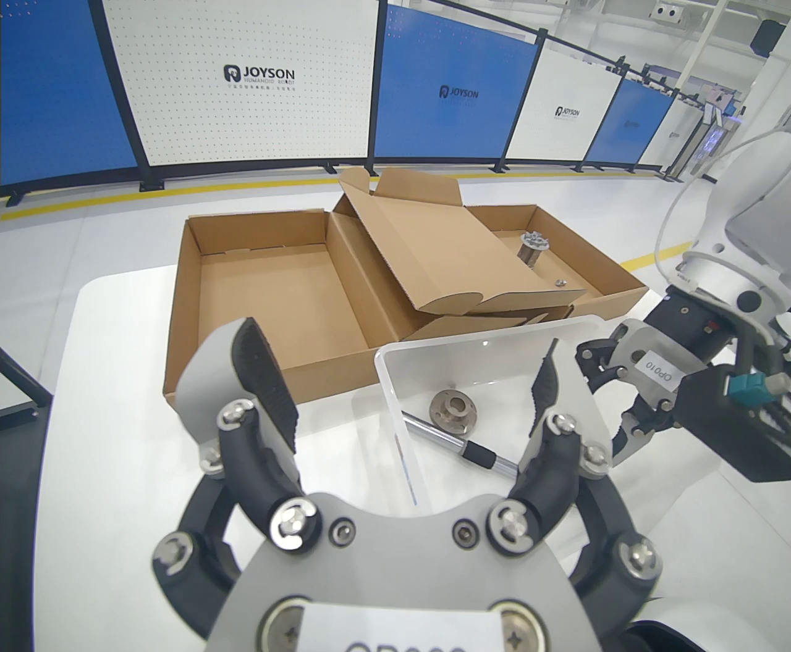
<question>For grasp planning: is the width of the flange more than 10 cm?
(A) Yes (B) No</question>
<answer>B</answer>
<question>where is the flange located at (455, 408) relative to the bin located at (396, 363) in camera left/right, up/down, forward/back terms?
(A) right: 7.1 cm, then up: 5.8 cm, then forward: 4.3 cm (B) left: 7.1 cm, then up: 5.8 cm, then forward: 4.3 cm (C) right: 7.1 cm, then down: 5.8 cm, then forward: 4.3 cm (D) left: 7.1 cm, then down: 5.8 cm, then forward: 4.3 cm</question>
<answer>C</answer>
